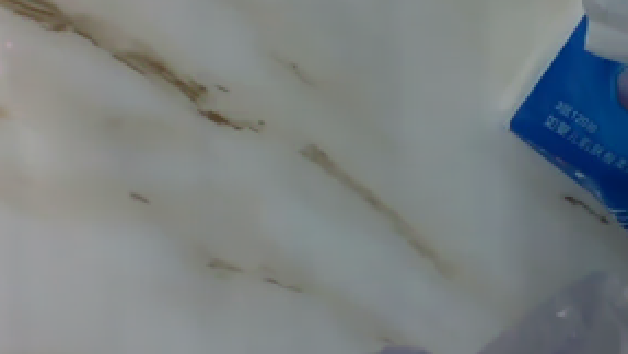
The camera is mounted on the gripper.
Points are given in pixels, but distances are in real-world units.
How far does the spot at pixel (316, 138) sit from the spot at pixel (31, 151)? A rough figure will do.
=> approximately 0.12 m
Would you say the spot at pixel (335, 99) lies more than 0.21 m from where the camera is?
=> yes
How far is the spot at pixel (335, 99) located from the spot at pixel (434, 156)? A rough figure will do.
=> approximately 0.05 m
What's the straight distance from the spot at pixel (524, 18) over to the spot at pixel (92, 5)? A rough figure will do.
=> approximately 0.18 m
How far away from the viewer does the spot at pixel (316, 138) sit? A rough figure will do.
=> approximately 0.42 m
What's the distance from my viewpoint to the spot at pixel (434, 156)? A rough figure will do.
=> approximately 0.42 m
Work out how far the spot at pixel (524, 18) is from the camera's viewpoint. A rough figure will do.
=> approximately 0.41 m
Can you tell how far the spot at pixel (261, 191) is from the camera? A rough figure will do.
=> approximately 0.42 m
